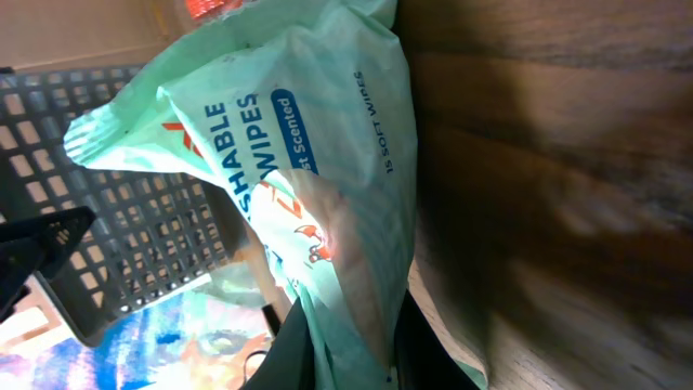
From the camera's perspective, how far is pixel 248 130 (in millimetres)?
77

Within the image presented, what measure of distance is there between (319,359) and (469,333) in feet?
0.147

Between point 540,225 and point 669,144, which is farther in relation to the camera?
point 540,225

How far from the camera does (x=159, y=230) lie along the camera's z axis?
0.541 metres

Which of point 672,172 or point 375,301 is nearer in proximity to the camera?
point 672,172

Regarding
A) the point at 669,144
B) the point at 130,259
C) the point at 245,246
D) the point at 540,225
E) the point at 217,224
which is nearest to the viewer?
the point at 669,144

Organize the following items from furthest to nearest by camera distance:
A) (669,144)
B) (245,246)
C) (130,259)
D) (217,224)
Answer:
(245,246)
(217,224)
(130,259)
(669,144)

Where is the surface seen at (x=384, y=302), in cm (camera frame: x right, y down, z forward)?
(0.9, 2.3, 7.5)

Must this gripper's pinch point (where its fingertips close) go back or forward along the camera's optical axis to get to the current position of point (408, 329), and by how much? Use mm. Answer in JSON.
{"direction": "back", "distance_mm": 24}

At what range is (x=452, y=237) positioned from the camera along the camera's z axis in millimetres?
88

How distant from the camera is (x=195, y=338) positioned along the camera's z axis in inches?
40.17

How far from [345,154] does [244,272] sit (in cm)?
103.8

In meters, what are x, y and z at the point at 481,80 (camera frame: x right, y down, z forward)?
(0.025, -0.020, 0.063)

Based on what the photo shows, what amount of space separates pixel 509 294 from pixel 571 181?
32 millimetres

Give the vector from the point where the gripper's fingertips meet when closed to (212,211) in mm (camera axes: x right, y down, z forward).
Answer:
(-215, -5, 484)

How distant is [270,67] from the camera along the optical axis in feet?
0.261

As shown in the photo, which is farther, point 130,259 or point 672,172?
point 130,259

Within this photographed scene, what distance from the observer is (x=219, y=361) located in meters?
1.062

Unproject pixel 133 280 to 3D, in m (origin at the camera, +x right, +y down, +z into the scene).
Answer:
(-0.323, 0.133, 0.538)

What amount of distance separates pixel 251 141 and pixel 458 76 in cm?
4.5

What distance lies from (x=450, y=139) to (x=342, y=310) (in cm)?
4.3

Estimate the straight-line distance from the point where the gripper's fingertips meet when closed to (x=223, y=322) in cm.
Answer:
107.3

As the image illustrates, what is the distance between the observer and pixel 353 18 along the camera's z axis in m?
0.084

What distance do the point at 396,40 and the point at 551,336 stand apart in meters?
0.072

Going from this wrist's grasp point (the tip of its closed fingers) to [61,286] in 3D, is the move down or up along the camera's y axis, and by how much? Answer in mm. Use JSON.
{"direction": "down", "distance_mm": 94}

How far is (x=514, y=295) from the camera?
7.4 centimetres

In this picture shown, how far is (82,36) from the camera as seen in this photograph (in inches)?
26.63
